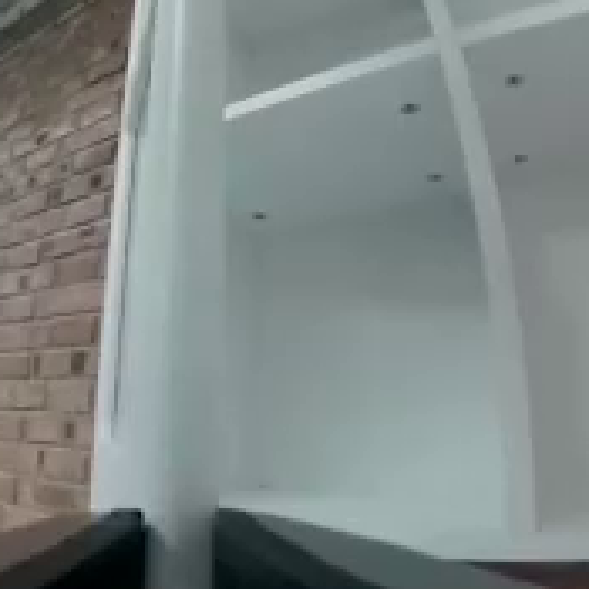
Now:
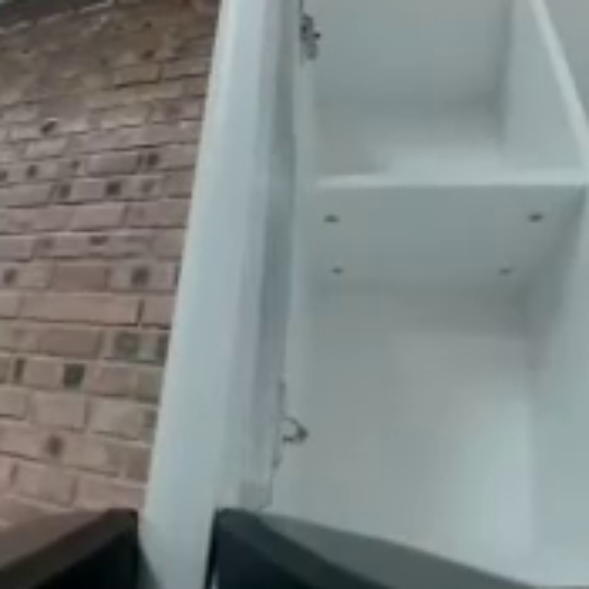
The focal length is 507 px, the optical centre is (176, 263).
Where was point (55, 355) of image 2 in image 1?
[63, 346]
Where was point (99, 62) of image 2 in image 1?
[76, 64]
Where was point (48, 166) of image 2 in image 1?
[44, 174]
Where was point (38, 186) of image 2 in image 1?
[38, 194]
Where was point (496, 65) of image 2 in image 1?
out of view
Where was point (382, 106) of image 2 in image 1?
[308, 30]
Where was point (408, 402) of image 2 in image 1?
[358, 341]
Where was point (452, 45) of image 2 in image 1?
out of view
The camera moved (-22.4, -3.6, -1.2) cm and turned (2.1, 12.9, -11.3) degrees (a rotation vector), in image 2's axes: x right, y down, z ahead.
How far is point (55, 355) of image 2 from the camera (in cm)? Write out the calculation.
Same point in image 1: (63, 346)
Lens distortion: small
Corrected for the turn = (63, 346) rotated by (-2.1, -12.9, 11.3) degrees = (-84, 335)
Disparity in x = -84 - 55 = -139 px
Pixels from centre = -84 - 176 = -260 px
Depth = (focal length × move right - pixels from centre × move ahead) / disparity = (507 × (-22.4) - (-260) × (-1.2)) / (-139) = (-11356.8 - 312) / (-139) = -11668.8 / (-139) = 83.9 cm
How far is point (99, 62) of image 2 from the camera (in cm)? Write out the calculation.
Same point in image 1: (76, 64)
Lens distortion: too large to triangulate
Depth ≈ 113.0 cm
